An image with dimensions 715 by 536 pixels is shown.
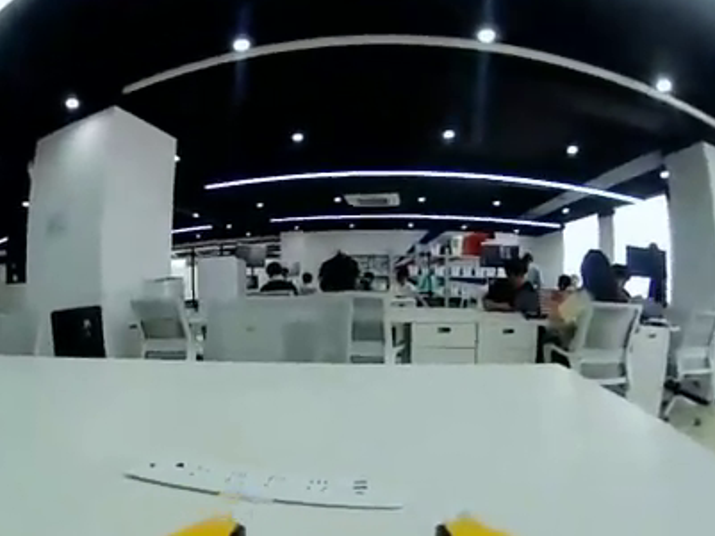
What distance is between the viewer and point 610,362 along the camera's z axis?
1823 mm

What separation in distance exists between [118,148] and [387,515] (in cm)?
322.9

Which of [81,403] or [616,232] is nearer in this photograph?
[81,403]

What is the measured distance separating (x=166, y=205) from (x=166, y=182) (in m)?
0.235

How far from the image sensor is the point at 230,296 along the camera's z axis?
7.829 feet

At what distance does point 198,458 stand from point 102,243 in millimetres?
2667

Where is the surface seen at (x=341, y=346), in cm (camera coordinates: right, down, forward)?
(-4.3, 21.0, 98.9)

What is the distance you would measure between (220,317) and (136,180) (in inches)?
95.98

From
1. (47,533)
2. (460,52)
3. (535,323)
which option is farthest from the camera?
(460,52)

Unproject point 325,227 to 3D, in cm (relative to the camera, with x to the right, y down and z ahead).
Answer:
(-47.3, -62.2, 561.6)

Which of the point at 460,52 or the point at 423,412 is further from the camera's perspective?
the point at 460,52

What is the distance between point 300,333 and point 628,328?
1.918 m

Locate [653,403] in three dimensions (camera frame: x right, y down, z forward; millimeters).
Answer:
(2305, 872, 2079)

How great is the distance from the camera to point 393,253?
5.415 m

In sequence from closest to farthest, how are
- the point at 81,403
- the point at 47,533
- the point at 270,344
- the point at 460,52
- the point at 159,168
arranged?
the point at 47,533
the point at 81,403
the point at 270,344
the point at 460,52
the point at 159,168

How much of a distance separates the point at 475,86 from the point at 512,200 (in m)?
2.870

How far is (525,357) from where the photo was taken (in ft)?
7.018

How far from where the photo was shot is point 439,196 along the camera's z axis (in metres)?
5.601

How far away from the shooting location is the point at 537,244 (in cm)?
576.0

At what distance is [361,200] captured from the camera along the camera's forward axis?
17.577ft

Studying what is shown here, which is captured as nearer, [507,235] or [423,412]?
[423,412]

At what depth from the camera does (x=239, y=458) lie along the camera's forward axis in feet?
1.226

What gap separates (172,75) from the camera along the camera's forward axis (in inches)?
95.92
